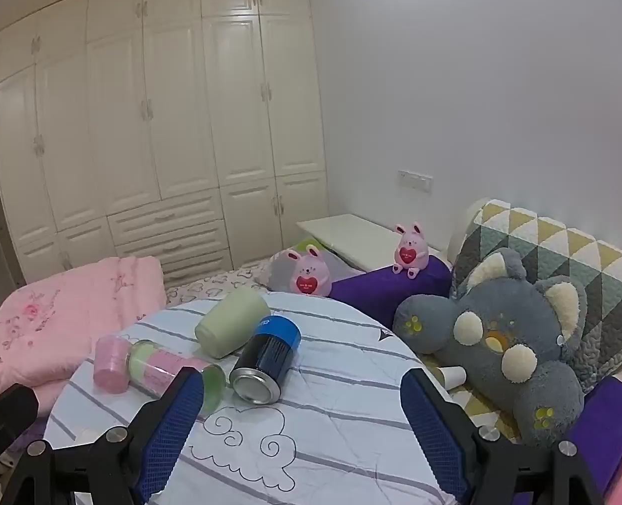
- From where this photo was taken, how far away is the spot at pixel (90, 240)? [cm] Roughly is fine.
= 168
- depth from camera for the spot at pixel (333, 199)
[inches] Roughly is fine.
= 90
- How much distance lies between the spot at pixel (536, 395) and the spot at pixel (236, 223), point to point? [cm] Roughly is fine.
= 198
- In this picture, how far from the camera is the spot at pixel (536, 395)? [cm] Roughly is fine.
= 49
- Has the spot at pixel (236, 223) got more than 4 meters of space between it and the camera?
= No.
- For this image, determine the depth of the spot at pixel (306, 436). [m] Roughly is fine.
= 0.29
